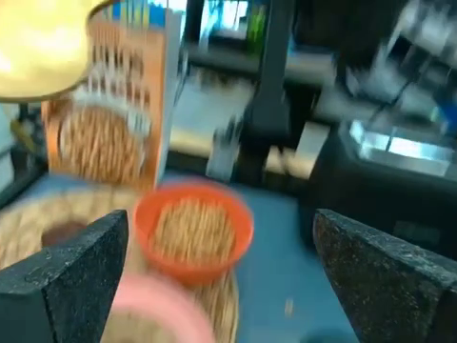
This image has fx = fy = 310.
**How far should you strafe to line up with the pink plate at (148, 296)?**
Just about 6.4 centimetres to the left.

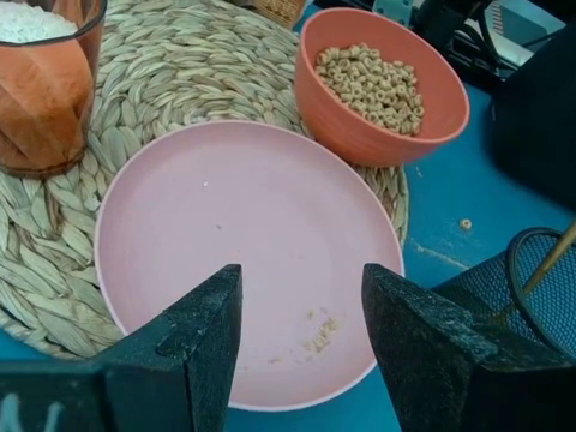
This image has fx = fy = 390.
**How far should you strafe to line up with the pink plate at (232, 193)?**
Just about 3.9 centimetres to the left.

